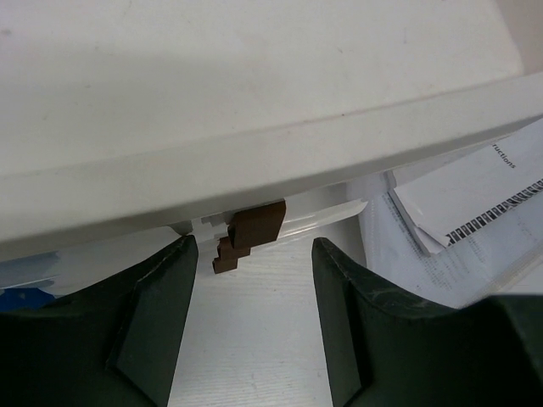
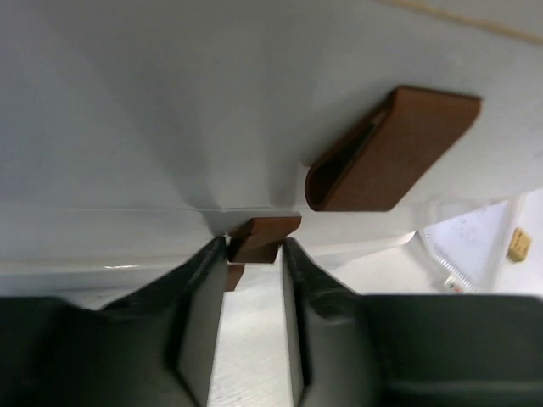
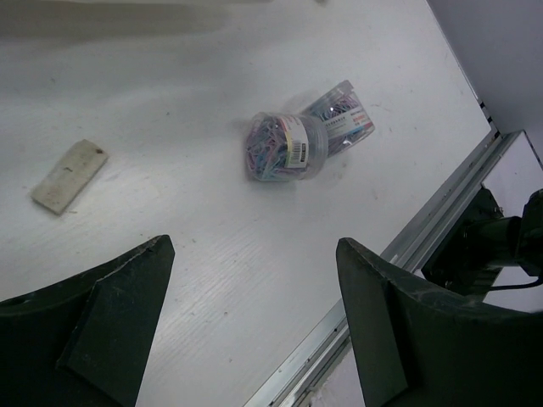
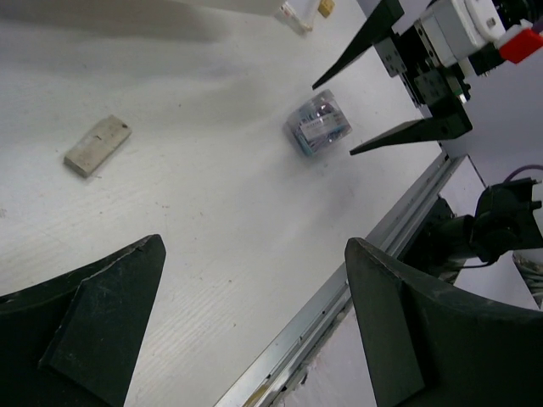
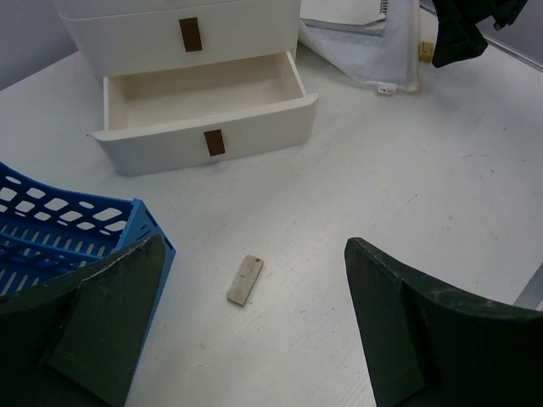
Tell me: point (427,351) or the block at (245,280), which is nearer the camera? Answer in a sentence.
Of point (427,351) and the block at (245,280), nearest the camera position is point (427,351).
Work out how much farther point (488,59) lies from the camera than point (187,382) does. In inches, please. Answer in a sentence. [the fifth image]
How much farther point (488,59) is than point (187,382) from the camera: 8.2 inches.
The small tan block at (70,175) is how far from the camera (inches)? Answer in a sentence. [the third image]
The estimated depth of the small tan block at (70,175) from the camera is 9.0 inches.
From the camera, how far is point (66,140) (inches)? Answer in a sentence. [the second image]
The range from the camera to point (66,140) is 2.5 inches.
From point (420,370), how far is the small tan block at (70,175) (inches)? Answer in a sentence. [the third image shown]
distance from point (420,370) to the small tan block at (70,175) is roughly 9.3 inches
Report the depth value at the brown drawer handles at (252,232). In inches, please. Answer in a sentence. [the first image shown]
In camera coordinates, the brown drawer handles at (252,232) have a depth of 6.1 inches.
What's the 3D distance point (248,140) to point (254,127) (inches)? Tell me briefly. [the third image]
Straight-line distance, point (248,140) to point (254,127): 0.5 inches.
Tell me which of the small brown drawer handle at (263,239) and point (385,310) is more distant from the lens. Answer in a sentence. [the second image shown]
Seen from the camera, of the small brown drawer handle at (263,239) and point (385,310) the further one is the small brown drawer handle at (263,239).
